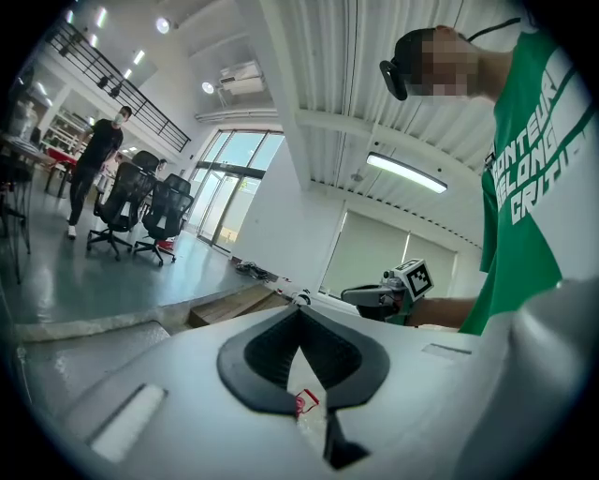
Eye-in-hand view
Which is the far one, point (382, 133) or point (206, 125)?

point (206, 125)

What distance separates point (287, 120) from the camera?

1.51 m

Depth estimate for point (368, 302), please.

0.26 m

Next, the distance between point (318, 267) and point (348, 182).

1.99 m

